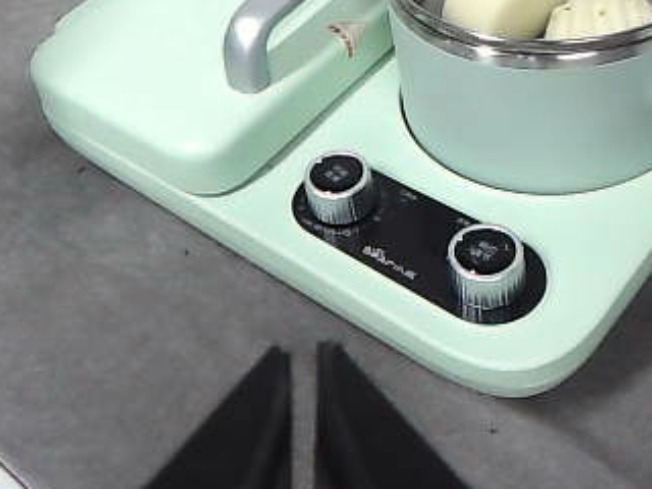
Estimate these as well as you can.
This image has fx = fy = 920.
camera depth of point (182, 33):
515 millimeters.
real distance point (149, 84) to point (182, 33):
43 millimeters.
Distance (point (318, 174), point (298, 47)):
76 millimeters.
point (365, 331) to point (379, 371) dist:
30 millimeters.
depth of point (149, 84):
492 millimeters.
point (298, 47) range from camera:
479 millimeters.
